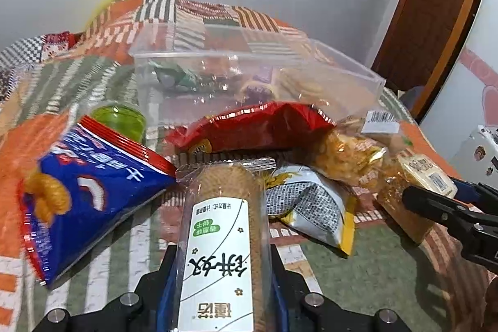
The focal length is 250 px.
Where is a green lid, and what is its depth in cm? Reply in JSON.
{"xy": [118, 120], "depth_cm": 18.0}
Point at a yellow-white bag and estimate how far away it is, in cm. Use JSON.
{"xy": [313, 210], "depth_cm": 14.6}
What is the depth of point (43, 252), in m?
0.11
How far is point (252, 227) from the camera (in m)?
0.10
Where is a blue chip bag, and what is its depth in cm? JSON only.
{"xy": [83, 193], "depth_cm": 11.7}
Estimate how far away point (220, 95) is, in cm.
20.6
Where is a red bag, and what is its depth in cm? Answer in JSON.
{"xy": [252, 128], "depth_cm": 15.4}
